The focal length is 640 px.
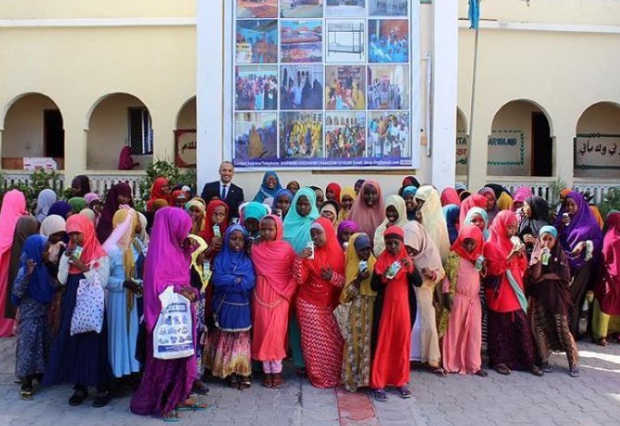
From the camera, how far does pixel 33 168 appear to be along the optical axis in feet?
48.1

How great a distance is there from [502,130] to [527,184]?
7.10ft

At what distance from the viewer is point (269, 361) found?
534cm

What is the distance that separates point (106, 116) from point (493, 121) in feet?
30.6

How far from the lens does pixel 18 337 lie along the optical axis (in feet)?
16.8

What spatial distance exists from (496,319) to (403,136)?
3.31 m

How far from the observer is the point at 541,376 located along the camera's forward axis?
18.8 feet

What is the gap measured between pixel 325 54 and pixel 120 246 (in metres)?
4.49

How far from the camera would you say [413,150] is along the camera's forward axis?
8424 millimetres

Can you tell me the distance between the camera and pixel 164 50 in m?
14.0

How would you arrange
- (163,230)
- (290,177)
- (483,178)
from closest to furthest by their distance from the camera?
1. (163,230)
2. (290,177)
3. (483,178)

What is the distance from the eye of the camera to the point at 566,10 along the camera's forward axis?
45.5 ft

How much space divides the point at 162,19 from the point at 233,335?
1038cm

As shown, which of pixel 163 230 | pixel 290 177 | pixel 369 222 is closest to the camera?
pixel 163 230

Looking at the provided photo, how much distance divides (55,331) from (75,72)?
10334mm

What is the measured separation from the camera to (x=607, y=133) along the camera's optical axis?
1523 centimetres

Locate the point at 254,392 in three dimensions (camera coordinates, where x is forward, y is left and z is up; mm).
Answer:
(5228, 454, -1474)

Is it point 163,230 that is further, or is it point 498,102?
point 498,102

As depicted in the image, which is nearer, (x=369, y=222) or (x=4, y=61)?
(x=369, y=222)

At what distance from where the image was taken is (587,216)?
22.2 feet

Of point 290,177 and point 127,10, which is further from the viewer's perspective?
point 127,10

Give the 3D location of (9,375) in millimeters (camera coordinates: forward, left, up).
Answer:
(5712, 2688, -1454)

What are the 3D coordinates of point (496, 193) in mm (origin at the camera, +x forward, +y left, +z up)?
(7794, -2280, 245)
